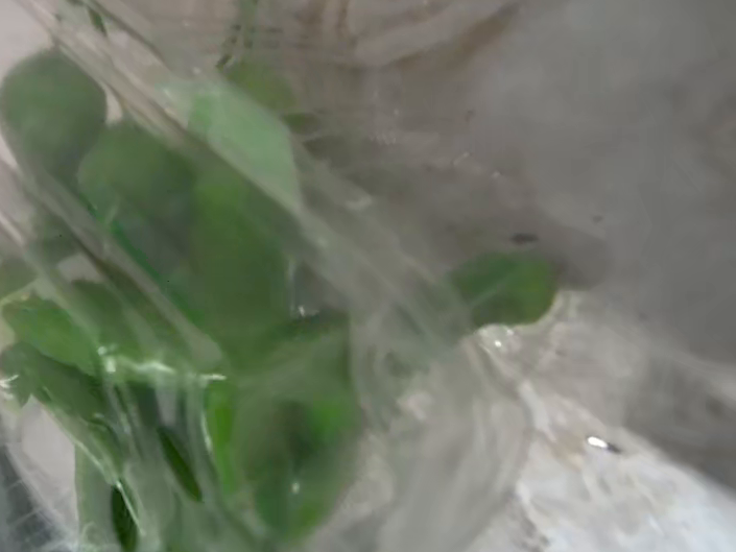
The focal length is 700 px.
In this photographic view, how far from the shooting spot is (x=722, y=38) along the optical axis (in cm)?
9.7

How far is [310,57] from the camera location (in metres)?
0.136

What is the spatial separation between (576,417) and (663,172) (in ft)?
0.132

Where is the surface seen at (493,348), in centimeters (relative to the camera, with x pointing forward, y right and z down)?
(13.0, 2.0, 1.1)

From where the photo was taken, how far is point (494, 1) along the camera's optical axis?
0.112 m

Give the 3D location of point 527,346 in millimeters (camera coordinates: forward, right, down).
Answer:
(127, 25, 11)

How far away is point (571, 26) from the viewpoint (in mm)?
107

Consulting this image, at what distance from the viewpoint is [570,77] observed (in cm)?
10.9

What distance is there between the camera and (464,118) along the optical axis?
0.121 m

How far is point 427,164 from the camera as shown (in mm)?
127

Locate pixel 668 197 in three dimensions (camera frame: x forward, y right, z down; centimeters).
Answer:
(10.7, 4.0, -1.0)

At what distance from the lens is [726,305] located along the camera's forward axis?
107 millimetres

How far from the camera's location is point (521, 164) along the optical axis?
0.118 m
